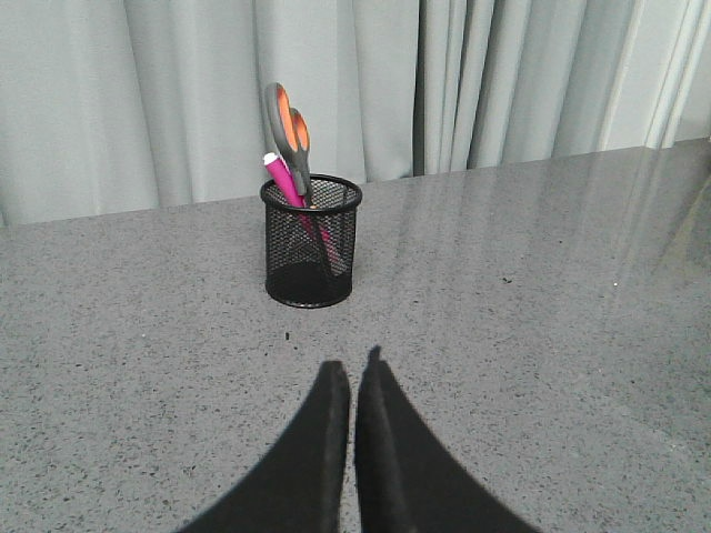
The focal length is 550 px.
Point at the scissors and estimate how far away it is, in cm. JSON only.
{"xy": [290, 130], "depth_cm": 47.7}
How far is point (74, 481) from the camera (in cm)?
31.2
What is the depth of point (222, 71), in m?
0.611
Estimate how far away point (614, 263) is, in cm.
59.2
